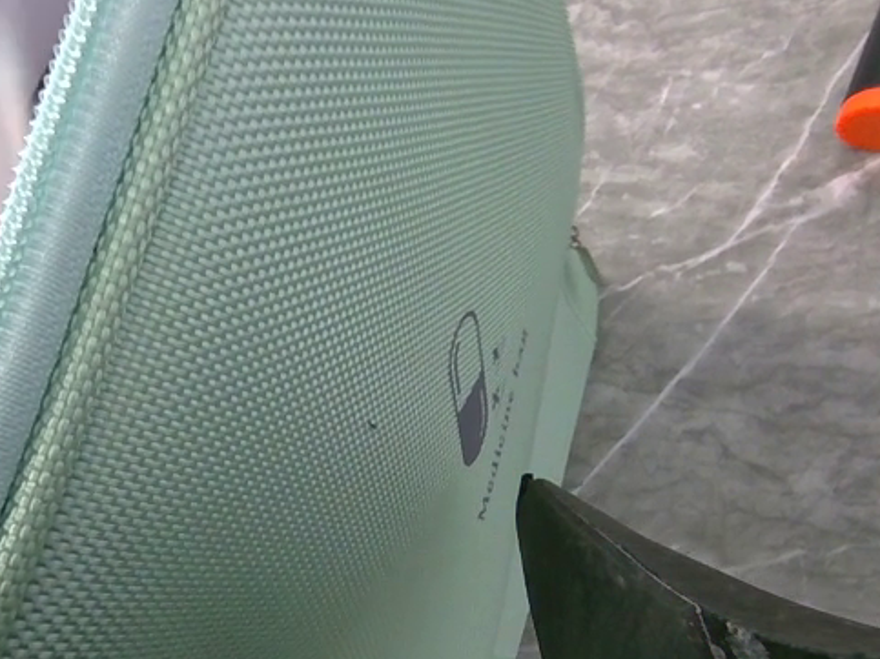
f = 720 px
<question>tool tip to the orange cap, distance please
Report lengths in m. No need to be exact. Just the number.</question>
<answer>0.32</answer>
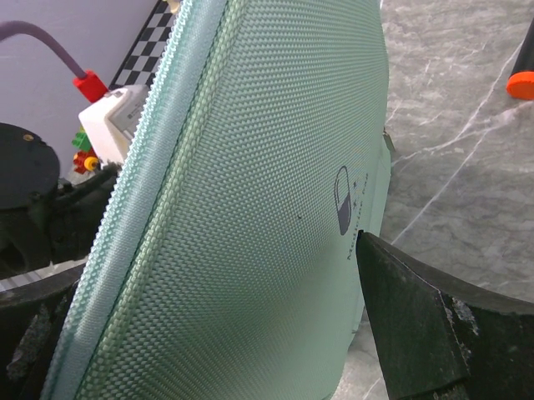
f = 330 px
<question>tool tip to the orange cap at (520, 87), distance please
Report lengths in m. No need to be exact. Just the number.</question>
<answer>0.31</answer>
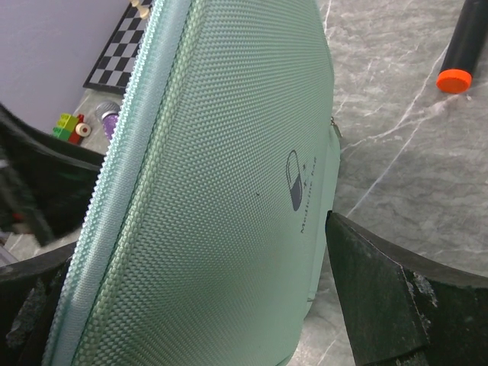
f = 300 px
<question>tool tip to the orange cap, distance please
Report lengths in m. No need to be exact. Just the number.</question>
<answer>0.31</answer>
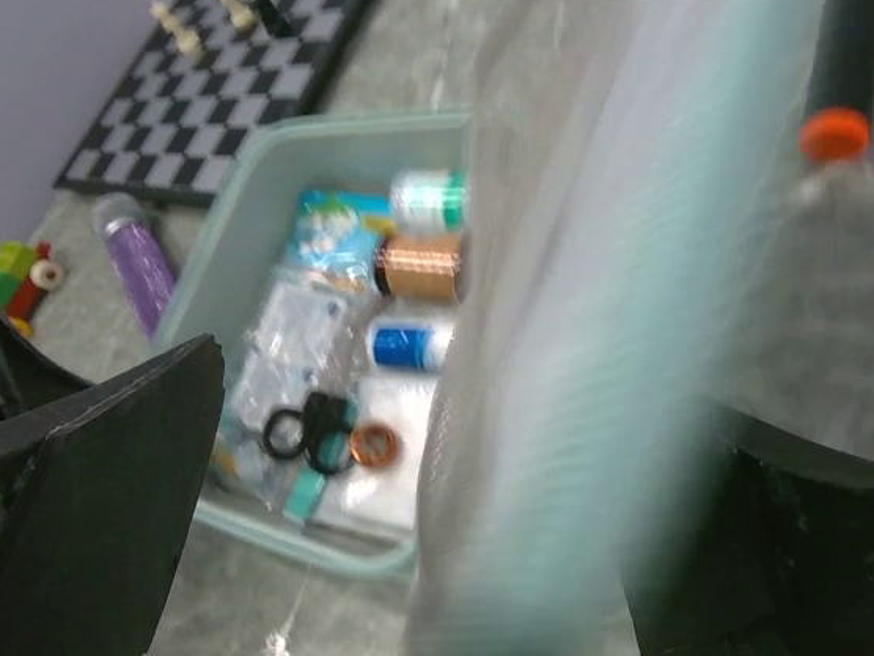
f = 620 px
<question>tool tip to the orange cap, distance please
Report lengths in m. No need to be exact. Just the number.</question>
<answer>0.30</answer>
